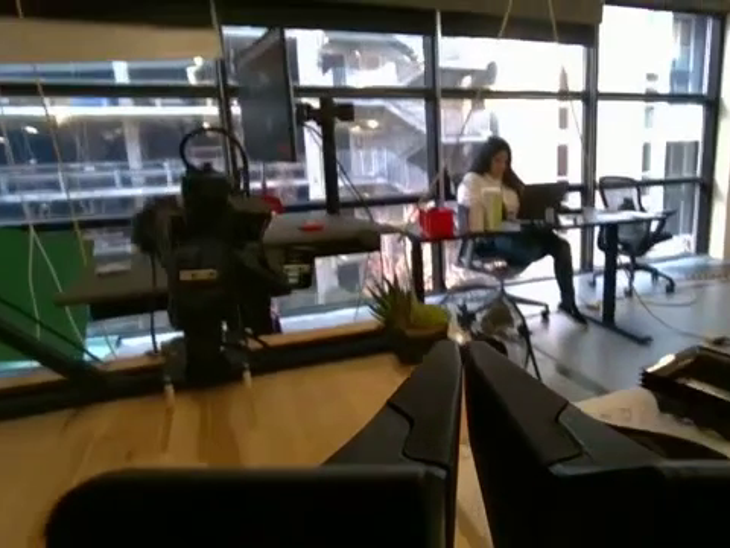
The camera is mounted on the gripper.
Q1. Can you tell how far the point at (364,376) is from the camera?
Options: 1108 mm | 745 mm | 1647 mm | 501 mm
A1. 745 mm

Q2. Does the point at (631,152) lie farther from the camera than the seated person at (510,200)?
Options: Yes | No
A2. Yes

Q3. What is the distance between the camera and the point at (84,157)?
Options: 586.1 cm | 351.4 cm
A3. 351.4 cm

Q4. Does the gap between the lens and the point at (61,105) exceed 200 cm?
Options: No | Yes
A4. Yes

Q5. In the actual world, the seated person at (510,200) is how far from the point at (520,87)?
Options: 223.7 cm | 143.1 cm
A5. 143.1 cm

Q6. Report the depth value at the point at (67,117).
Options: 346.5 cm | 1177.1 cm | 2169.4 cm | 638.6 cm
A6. 346.5 cm

